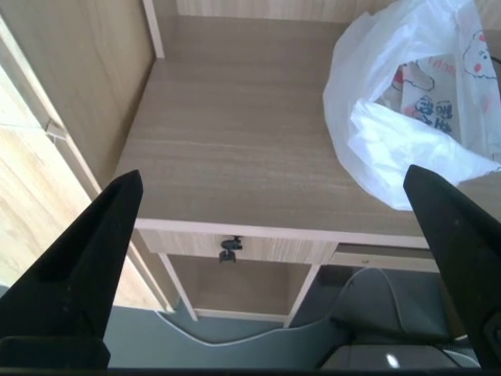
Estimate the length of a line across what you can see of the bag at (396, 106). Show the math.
True size ≈ 24.7 cm
Edges: (327, 127), (496, 78)
Apparent size = √((496 - 327)² + (127 - 78)²) = 176 px
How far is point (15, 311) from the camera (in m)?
0.075
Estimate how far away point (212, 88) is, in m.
0.590
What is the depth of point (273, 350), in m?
1.034
